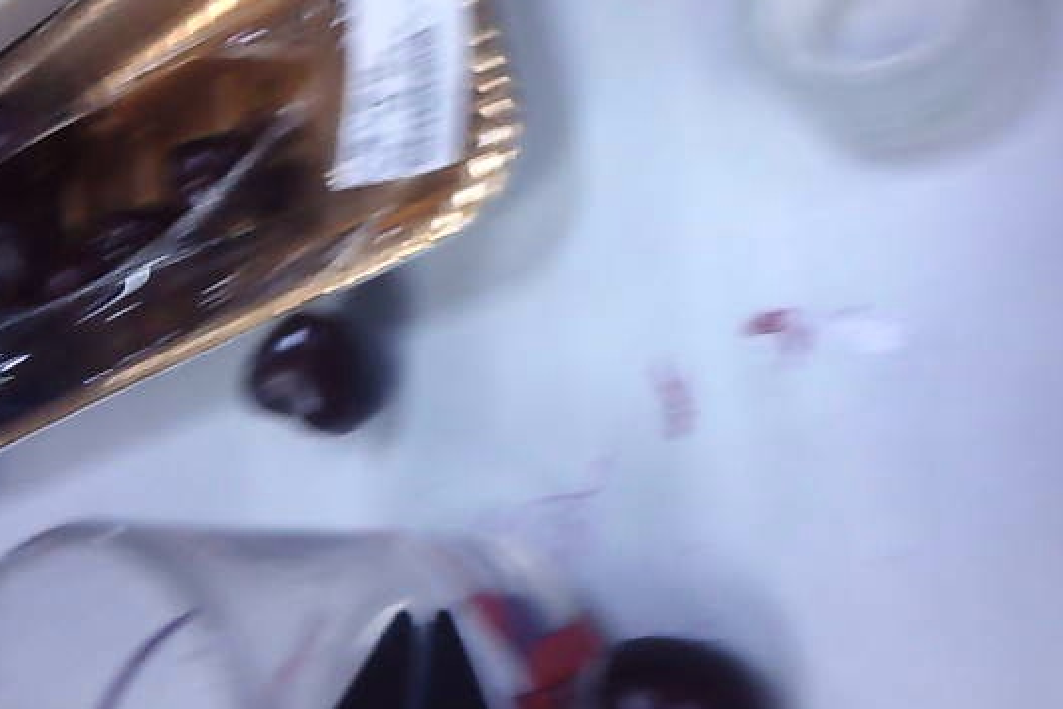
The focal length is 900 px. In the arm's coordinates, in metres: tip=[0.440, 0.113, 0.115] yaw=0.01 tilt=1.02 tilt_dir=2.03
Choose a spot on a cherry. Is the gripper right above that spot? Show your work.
Cherry: at (684, 698)
Going straight down, the gripper lands at: (729, 607)
Error right in the image ≈ -0.001 m
Error up in the image ≈ -0.013 m
Image right, in the arm's axes = (cos(yaw), sin(yaw)) = (cos(0.01), sin(0.01)) = (1.000, 0.010)
Image up, in the arm's axes = (-sin(yaw), cos(yaw)) = (-0.010, 1.000)
Move = error right * image right + error up * image up = -0.001 * (1.000, 0.010) + (-0.013) * (-0.010, 1.000) = (-0.001, -0.013) m
New position = tip + move = (0.440, 0.113) + (-0.001, -0.013) = (0.439, 0.100) m
Length of the move = sqrt((-0.001)^2 + (-0.013)^2) = 0.013 m
Lined up (within 0.02 m)? 0.013 < 0.02, so yes
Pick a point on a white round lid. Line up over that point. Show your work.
White round lid: at (893, 2)
Going straight down, the gripper lands at: (729, 607)
Error right in the image ≈ 0.039 m
Error up in the image ≈ 0.108 m
Image right, in the arm's axes = (cos(yaw), sin(yaw)) = (cos(0.01), sin(0.01)) = (1.000, 0.010)
Image up, in the arm's axes = (-sin(yaw), cos(yaw)) = (-0.010, 1.000)
Move = error right * image right + error up * image up = 0.039 * (1.000, 0.010) + 0.108 * (-0.010, 1.000) = (0.038, 0.108) m
New position = tip + move = (0.440, 0.113) + (0.038, 0.108) = (0.478, 0.221) m
Length of the move = sqrt(0.038^2 + 0.108^2) = 0.114 m
Lined up before moving (within 0.02 m)? 0.114 >= 0.02, so no
